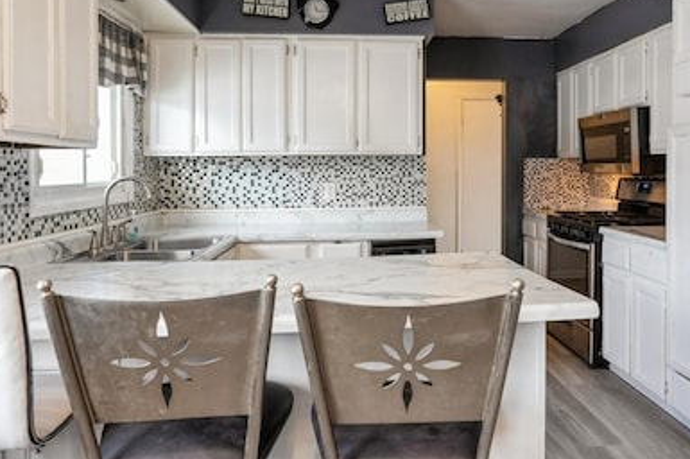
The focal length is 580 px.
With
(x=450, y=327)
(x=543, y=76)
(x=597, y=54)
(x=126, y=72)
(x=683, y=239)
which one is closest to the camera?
(x=450, y=327)

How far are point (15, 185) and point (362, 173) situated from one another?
2447mm

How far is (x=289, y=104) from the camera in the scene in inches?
157

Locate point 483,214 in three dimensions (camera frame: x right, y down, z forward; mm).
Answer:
(1352, -155, 5613)

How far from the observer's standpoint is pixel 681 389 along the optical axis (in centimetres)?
285

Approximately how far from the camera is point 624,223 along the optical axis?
3684 mm

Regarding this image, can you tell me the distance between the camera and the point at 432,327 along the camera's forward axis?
114cm

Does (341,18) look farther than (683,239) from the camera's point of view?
Yes

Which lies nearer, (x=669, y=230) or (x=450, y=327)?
(x=450, y=327)

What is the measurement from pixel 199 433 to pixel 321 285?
0.52 m

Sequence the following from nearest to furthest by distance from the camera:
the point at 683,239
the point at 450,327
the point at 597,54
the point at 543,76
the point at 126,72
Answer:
the point at 450,327, the point at 683,239, the point at 126,72, the point at 597,54, the point at 543,76

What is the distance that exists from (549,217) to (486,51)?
5.61 feet

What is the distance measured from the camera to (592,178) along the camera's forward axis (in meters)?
4.98

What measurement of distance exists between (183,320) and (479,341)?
56cm

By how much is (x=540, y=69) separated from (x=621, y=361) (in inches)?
109

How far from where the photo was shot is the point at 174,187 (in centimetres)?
433

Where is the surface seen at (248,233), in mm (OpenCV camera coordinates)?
(-644, 21, 4030)

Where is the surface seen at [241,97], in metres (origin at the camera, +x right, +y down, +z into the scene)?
(-0.70, -0.90, 3.97)

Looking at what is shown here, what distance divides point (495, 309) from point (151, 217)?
3.37 meters

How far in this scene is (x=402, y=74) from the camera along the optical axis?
13.0 ft

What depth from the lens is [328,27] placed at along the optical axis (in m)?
3.92

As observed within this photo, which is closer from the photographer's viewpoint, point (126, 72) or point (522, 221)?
point (126, 72)

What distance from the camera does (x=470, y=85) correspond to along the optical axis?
219 inches
